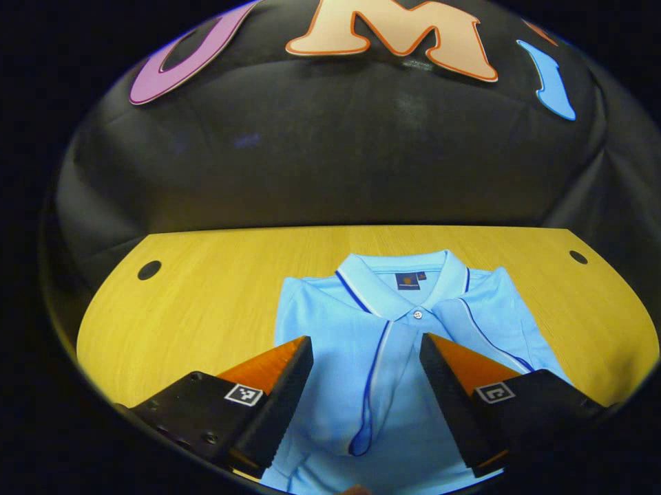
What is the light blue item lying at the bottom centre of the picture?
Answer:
It is a short-sleeved polo shirt with a collar.
how far between the wooden table at pixel <201, 309> and the spot at <284, 135>
[millimetres]
Answer:
Around 268 mm.
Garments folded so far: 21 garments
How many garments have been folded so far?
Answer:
So far, 21 garments have been folded.
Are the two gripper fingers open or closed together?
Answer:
The gripper fingers are open, with a wide gap between them.
Can you tell how far the spot at <485, 221> is from the camera (millimetres)?
Answer:
It's roughly 347 mm from the lens.
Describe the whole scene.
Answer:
A light blue polo shirt with dark blue and white trim lies on a yellowish wooden table, with its sleeves folded inward. Two black and orange gripper fingers reach in from the bottom, and large colourful letters stand out against a black background at the top.
Guess how far the wooden table at pixel <201, 309> is from the lens. [millimetres]
Answer:
I'd estimate 207 mm.
